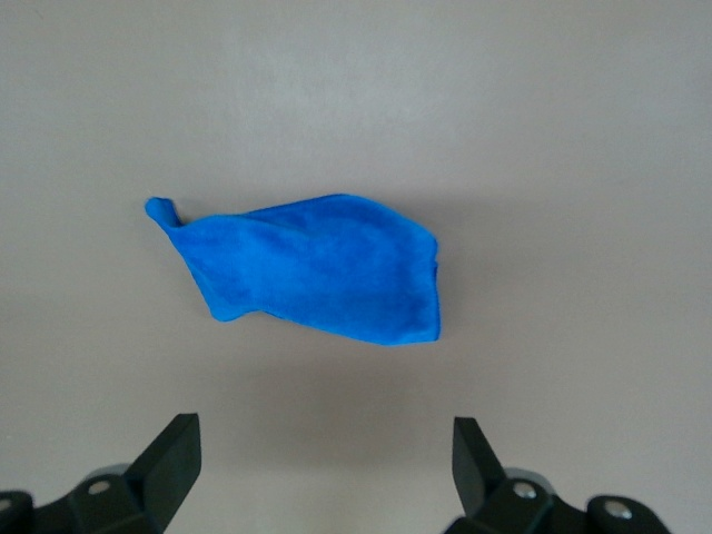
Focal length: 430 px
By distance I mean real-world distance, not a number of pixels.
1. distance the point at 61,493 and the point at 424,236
roughly 51.1 cm
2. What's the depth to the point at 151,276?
roughly 43.5 cm
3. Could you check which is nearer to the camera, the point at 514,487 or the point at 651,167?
the point at 514,487
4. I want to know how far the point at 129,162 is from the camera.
roughly 40.4 cm
